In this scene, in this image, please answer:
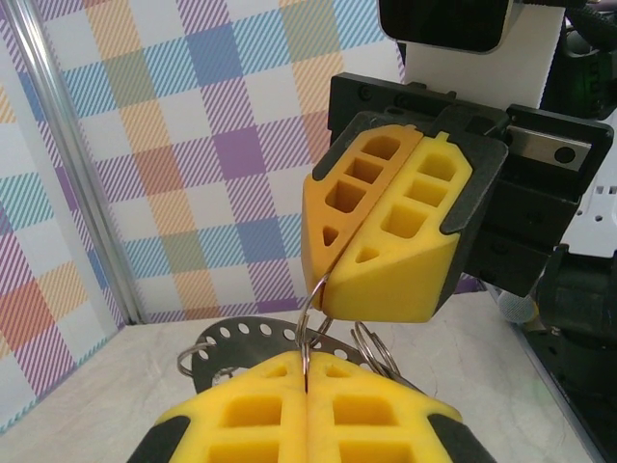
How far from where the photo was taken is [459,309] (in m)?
0.594

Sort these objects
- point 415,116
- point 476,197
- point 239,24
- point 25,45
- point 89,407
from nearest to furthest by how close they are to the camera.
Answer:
point 476,197
point 415,116
point 89,407
point 239,24
point 25,45

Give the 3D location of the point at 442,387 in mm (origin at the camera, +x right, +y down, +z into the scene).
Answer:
(164, 181, 442)

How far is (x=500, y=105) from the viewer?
0.463 ft

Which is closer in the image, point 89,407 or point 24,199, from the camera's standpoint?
point 89,407

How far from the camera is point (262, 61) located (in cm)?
66.2

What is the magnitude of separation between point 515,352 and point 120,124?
2.550 feet

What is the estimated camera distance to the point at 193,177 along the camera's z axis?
0.753 m

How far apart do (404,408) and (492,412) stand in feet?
1.331

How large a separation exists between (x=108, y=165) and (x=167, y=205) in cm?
14.7

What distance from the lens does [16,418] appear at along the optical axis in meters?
0.590

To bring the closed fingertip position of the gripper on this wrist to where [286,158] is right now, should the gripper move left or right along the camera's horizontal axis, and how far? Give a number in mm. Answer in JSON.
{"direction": "left", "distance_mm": 31}

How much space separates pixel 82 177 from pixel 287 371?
32.48 inches

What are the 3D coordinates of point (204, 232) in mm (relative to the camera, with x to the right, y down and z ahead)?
(-204, 0, 786)

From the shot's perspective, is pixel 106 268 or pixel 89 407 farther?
pixel 106 268

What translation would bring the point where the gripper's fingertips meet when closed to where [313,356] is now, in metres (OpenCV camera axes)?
(0.002, -0.007, -0.007)

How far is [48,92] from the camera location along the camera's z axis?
0.719m

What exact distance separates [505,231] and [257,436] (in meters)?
0.127

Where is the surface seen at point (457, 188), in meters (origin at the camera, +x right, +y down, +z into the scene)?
(0.044, -0.013, 0.108)

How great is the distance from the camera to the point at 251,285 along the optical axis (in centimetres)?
80.3

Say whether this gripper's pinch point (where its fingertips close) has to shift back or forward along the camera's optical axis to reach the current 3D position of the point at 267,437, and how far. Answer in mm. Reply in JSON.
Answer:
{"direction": "back", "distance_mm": 34}

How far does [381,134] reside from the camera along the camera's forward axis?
0.125m

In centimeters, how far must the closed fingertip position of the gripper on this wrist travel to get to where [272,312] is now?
73.5

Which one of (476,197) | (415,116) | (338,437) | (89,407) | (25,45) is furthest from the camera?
(25,45)

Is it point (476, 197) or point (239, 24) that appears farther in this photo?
point (239, 24)

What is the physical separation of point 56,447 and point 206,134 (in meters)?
0.538

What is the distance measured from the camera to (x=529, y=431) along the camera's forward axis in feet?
1.188
